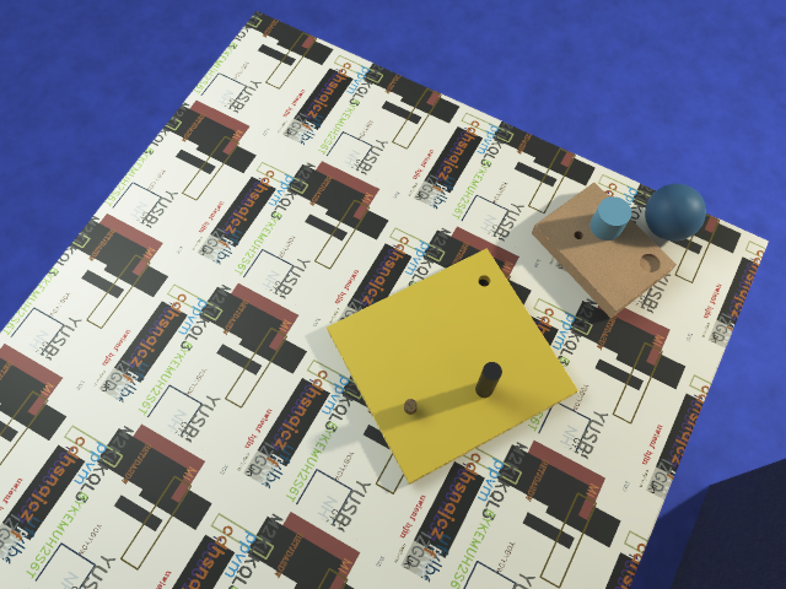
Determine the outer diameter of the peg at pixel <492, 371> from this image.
1.6 cm
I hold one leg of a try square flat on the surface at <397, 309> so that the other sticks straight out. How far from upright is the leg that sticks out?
0°
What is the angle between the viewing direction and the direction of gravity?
22°
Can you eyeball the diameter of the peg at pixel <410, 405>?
1.2 cm
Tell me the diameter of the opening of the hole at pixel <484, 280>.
1.2 cm
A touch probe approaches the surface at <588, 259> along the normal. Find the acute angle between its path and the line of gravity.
0°
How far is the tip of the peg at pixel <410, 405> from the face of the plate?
1.2 cm
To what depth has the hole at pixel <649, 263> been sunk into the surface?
0.5 cm
